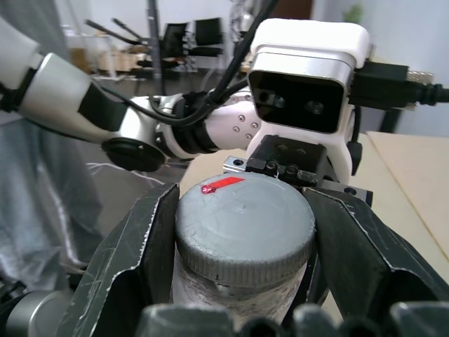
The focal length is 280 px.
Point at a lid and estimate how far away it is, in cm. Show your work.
Position in the image: (245, 235)
Endpoints: (175, 229), (313, 229)
Span in pixels = 313 - 175 = 138 px
True span ≈ 4.1 cm
Distance from the camera = focal length × true span / span in pixels = 280 × 4.1 / 138 = 8.3 cm
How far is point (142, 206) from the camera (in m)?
0.078
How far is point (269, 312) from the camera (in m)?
0.086
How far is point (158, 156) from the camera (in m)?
0.305
